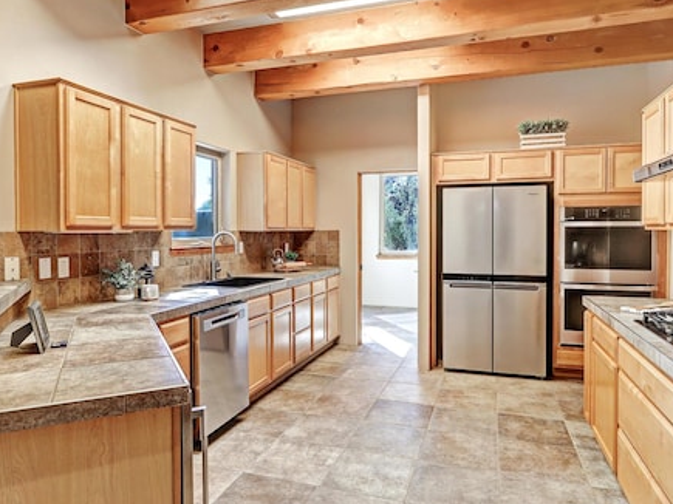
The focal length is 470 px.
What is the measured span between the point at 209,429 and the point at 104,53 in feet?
8.36

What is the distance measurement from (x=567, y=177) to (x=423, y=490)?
3184 millimetres

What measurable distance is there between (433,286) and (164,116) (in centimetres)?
306

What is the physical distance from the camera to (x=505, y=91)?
507 centimetres

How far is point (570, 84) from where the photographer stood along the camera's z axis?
4865 mm

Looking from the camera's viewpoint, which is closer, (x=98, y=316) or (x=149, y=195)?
(x=98, y=316)

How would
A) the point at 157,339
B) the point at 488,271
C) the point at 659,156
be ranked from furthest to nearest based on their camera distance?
1. the point at 488,271
2. the point at 659,156
3. the point at 157,339

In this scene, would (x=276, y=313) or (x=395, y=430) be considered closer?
(x=395, y=430)

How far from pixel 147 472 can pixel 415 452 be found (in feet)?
6.76

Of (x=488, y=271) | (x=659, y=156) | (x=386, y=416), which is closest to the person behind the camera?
(x=659, y=156)

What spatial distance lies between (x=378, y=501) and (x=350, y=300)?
3.30m

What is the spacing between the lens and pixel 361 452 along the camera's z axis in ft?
9.75

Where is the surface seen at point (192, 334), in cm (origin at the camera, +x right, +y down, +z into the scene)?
(-90, 51, 294)

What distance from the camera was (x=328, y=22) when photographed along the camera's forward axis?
12.1 feet

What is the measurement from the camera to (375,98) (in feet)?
18.1

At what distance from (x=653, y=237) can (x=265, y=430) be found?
144 inches

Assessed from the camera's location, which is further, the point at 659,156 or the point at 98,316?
the point at 659,156

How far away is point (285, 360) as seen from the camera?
4233 mm

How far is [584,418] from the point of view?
352cm

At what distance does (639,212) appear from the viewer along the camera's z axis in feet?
13.8

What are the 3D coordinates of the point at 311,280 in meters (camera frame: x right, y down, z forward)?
(-0.25, 0.29, 4.74)

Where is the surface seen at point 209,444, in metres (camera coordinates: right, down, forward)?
(-0.83, 1.26, 3.10)

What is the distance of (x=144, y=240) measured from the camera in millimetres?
3399
